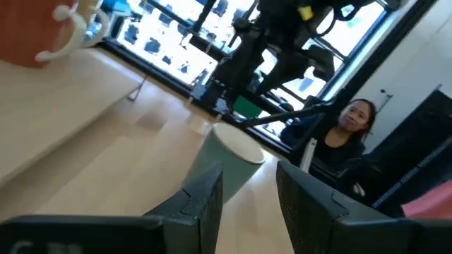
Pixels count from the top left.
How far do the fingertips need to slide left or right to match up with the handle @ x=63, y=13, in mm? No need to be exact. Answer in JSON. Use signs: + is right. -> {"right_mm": -234}
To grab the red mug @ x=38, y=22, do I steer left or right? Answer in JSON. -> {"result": "left"}
